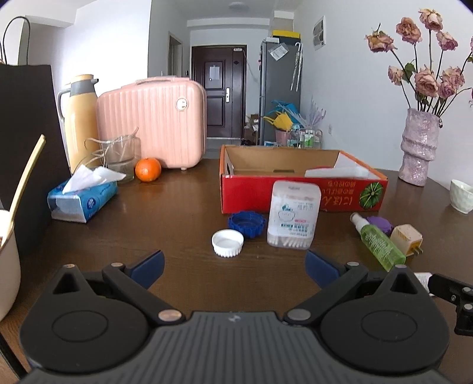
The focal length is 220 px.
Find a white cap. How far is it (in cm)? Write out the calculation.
Location: (227, 242)
Edge pixels: (212, 243), (243, 243)
Size in the image = 243 - 212 = 31 px
Actual size ≈ 4.0 cm
Distance from the camera = focal length * actual size / size in the image = 220 * 4.0 / 31 = 28.4 cm
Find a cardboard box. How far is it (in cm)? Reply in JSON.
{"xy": [355, 193], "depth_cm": 37.1}
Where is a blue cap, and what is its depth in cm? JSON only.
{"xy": [245, 219], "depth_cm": 34.7}
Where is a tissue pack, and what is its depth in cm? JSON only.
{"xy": [76, 207], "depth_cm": 31.9}
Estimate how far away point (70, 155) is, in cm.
54.9
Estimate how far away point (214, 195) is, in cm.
44.9
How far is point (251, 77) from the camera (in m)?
4.242
